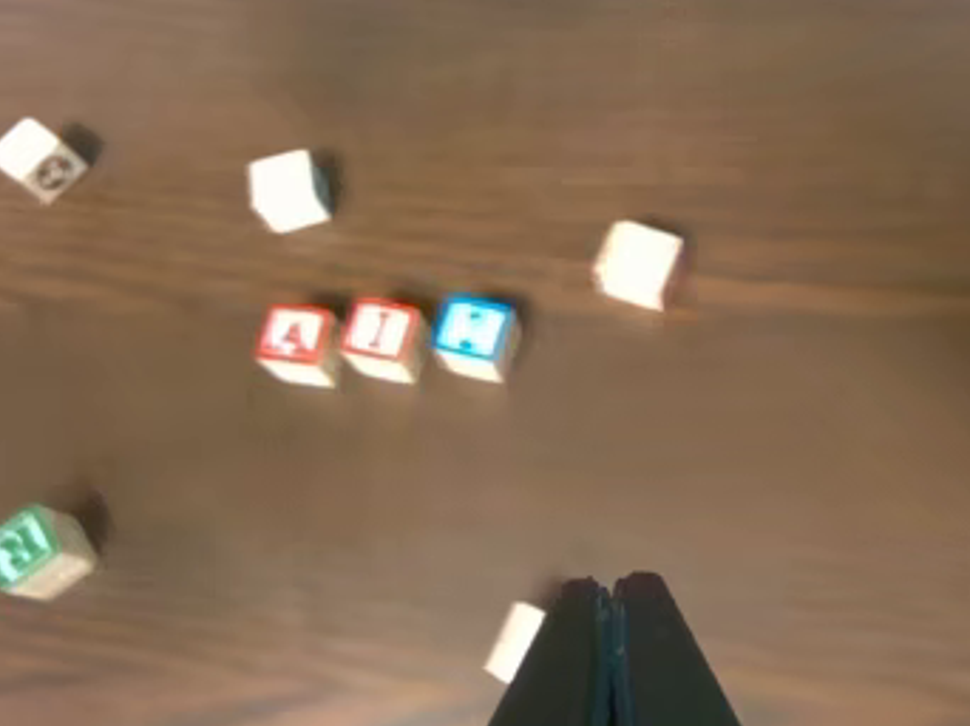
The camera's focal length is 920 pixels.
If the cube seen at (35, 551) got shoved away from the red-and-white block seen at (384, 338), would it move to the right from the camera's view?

no

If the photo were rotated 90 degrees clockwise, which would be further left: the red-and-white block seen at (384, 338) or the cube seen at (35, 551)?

the cube

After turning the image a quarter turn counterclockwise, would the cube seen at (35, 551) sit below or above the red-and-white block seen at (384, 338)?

below

